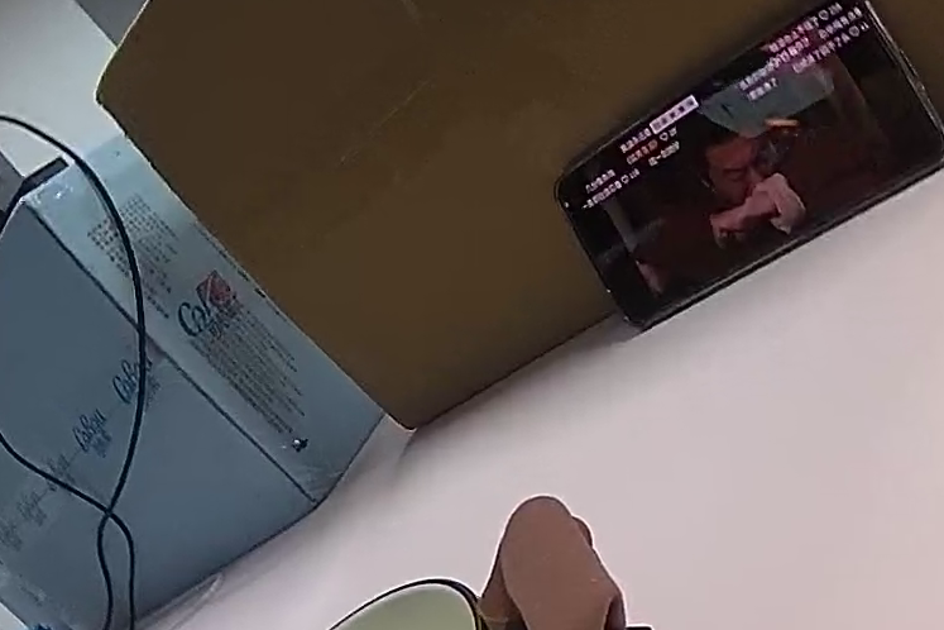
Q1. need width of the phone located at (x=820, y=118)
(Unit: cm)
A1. 7.9 cm

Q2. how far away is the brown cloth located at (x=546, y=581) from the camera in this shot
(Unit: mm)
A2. 121 mm

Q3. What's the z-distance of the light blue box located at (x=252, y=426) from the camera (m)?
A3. 0.602 m

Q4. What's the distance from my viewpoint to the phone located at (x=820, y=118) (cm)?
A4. 34.9 cm

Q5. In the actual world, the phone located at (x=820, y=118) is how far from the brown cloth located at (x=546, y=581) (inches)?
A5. 11.2 in

